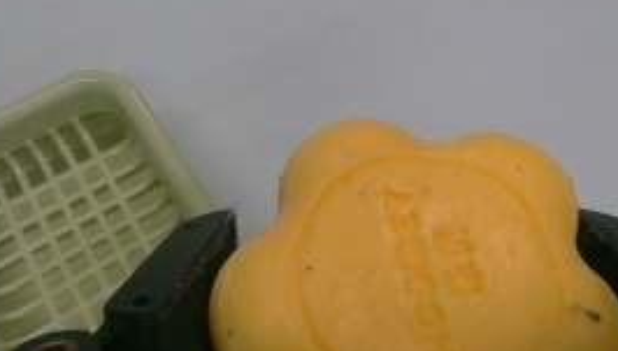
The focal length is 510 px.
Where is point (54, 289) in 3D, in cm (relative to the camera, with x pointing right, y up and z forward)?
(-8.3, -3.8, 17.0)

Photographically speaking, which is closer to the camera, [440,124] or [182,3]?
[440,124]

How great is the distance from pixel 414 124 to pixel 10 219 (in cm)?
15.7

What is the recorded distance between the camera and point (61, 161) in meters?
0.20

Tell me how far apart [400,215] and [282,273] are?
0.73 inches

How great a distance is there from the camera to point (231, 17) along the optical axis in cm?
24.6

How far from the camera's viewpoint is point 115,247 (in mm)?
176

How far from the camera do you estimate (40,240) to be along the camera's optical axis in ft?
0.59

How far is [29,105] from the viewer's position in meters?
0.19

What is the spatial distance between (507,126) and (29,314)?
0.19m

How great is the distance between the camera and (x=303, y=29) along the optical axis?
241 mm

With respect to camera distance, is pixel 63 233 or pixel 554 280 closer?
pixel 554 280

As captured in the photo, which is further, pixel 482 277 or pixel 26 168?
pixel 26 168

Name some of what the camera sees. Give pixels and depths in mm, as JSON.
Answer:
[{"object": "pale green soap dish", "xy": [42, 215], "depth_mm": 184}, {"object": "orange soap bar", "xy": [419, 307], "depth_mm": 64}]

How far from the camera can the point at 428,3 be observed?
245mm

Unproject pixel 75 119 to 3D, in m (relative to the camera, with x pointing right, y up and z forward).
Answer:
(-0.086, 0.020, 0.197)

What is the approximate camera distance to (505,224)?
0.07 m

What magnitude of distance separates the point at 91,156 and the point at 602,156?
7.96 inches
